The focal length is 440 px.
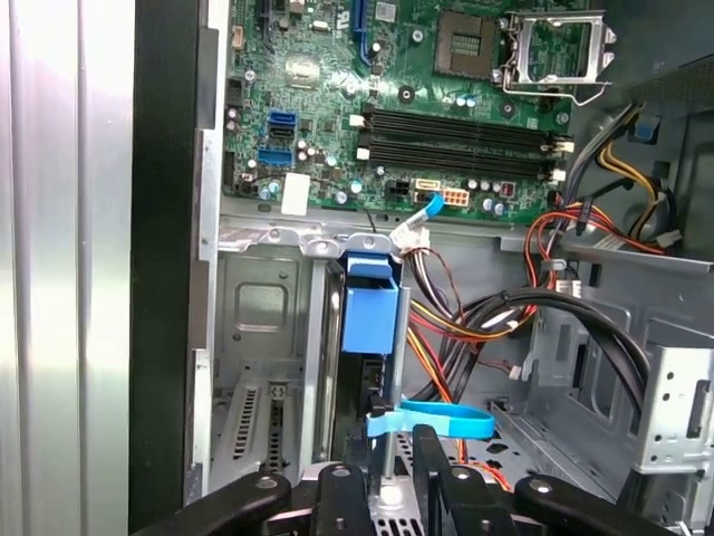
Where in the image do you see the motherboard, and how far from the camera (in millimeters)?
(335, 111), 300 millimeters

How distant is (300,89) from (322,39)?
36mm

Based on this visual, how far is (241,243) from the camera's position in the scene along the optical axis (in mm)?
168

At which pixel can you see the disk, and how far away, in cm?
(370, 317), 17.7 cm

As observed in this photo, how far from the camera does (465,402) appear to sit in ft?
1.19

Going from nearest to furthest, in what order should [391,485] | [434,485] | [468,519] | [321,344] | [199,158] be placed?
[468,519]
[434,485]
[199,158]
[321,344]
[391,485]

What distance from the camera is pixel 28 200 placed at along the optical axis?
0.30 metres

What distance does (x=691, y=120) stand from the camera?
34.8 cm

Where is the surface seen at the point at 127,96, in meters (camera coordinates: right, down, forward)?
(-0.155, -0.120, 0.296)

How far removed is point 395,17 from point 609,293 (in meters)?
0.23

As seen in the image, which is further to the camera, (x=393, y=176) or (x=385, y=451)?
(x=393, y=176)

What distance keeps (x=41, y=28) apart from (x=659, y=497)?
1.496ft

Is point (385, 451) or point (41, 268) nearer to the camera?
point (385, 451)

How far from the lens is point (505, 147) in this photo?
318mm

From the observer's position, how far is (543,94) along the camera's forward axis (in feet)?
1.01

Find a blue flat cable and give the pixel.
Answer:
(446, 420)

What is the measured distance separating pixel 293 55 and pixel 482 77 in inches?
5.19

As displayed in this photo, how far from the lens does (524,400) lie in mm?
365

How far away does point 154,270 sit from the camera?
0.481ft

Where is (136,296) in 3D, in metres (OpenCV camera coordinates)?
(-0.074, 0.008, 0.147)
